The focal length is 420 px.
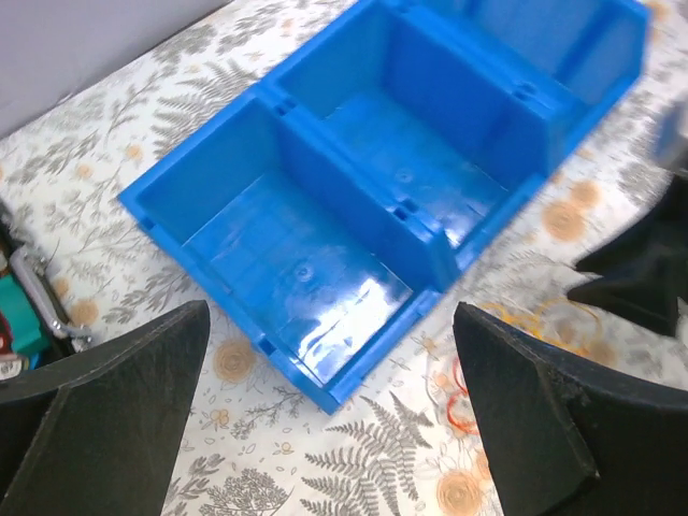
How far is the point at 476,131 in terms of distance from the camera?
1.374 feet

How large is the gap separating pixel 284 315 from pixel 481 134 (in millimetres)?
264

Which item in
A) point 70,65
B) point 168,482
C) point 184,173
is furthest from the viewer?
point 70,65

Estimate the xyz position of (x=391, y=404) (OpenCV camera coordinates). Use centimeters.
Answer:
(5.2, 13.3, 39.2)

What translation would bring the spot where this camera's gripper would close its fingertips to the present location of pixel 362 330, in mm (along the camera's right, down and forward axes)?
(28, 48, 259)

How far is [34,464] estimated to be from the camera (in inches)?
2.51

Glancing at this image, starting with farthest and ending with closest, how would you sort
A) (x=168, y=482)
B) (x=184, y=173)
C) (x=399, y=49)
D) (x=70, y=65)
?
(x=70, y=65), (x=399, y=49), (x=184, y=173), (x=168, y=482)

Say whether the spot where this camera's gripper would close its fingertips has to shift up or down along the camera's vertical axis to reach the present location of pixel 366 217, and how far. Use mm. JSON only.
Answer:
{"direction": "up", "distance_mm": 57}

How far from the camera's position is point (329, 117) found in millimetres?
474

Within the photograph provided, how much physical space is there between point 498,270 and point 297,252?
20.5 cm

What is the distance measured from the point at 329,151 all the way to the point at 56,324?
0.904 feet

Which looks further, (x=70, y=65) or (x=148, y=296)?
(x=70, y=65)

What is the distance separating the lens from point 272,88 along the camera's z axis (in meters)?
0.358

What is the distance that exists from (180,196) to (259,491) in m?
0.271

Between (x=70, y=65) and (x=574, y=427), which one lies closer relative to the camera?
(x=574, y=427)

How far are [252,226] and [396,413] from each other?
233 millimetres

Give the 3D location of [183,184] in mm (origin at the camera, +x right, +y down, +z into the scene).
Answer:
(-131, -67, 361)

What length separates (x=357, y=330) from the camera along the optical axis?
409mm

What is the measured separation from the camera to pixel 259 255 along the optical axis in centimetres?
43.0

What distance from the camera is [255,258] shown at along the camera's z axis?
42.9cm

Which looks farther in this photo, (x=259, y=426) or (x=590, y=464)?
(x=259, y=426)

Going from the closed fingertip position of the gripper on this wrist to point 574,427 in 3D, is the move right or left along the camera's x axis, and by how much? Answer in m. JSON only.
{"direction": "right", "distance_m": 0.045}

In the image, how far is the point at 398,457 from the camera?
1.243ft

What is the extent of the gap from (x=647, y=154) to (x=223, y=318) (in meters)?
0.493

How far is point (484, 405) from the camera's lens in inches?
4.76

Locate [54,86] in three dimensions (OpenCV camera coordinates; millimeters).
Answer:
(-317, -198, 470)

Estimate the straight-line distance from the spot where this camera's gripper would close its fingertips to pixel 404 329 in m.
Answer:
0.220
